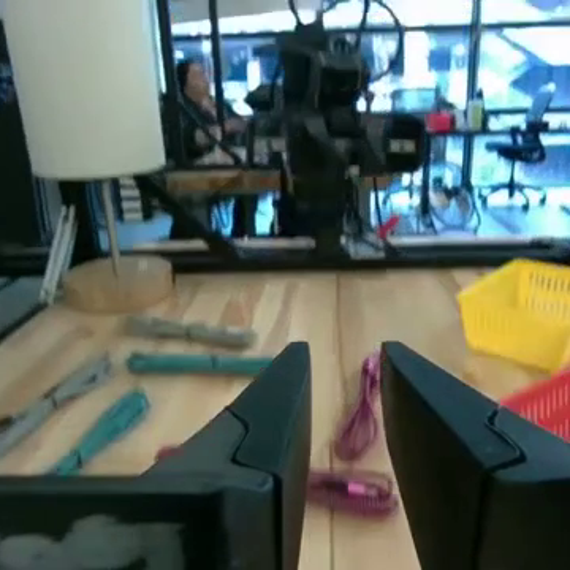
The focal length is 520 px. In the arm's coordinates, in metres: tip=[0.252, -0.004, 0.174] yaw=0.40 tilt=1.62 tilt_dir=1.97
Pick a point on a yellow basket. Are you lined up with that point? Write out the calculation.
Yellow basket: at (505, 314)
Where the gripper would land if lowered vertically: below the picture
Offset right in the picture ≈ 0.166 m
Offset up in the picture ≈ 0.351 m
Picture right, in the arm's axes = (cos(yaw), sin(yaw)) = (cos(0.40), sin(0.40)) = (0.921, 0.389)
Picture up, in the arm's axes = (-sin(yaw), cos(yaw)) = (-0.389, 0.921)
Move = offset right * picture right + offset up * picture up = 0.166 * (0.921, 0.389) + 0.351 * (-0.389, 0.921) = (0.016, 0.388) m
New position = tip + move = (0.252, -0.004) + (0.016, 0.388) = (0.268, 0.384) m
Distance to move = sqrt(0.016^2 + 0.388^2) = 0.388 m
Lined up (within 0.02 m)? 0.388 >= 0.02, so no
